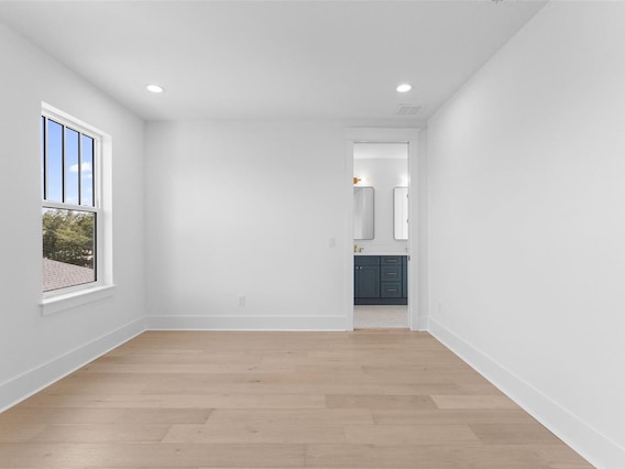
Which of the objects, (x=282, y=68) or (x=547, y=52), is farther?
(x=282, y=68)

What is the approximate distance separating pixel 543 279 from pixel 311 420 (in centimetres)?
167

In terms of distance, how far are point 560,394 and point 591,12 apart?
207 centimetres

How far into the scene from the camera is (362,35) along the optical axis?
2.59 metres

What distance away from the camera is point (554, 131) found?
7.24ft

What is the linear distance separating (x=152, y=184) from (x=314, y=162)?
1.98 m

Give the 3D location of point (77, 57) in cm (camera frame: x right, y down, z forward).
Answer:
(-184, -138, 296)

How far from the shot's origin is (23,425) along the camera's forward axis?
2.27 m

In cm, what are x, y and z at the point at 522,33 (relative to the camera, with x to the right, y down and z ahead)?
(141, -135, 252)

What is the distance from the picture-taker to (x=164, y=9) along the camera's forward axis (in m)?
2.32

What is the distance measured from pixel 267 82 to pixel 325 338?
8.94ft

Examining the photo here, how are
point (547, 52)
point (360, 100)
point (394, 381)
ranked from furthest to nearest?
point (360, 100) > point (394, 381) > point (547, 52)

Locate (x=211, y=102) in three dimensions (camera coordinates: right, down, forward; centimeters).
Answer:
(-105, -137, 394)

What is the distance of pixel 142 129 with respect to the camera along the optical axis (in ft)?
14.8

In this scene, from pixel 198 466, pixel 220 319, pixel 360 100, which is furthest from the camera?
pixel 220 319

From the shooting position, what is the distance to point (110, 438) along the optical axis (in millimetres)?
2134

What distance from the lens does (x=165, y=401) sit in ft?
8.55

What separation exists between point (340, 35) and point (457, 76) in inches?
50.0

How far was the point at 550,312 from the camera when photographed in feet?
7.30

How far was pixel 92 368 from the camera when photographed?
10.7 feet

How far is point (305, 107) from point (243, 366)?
8.83 ft

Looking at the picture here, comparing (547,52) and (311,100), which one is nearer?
(547,52)

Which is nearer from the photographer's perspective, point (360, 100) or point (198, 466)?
point (198, 466)
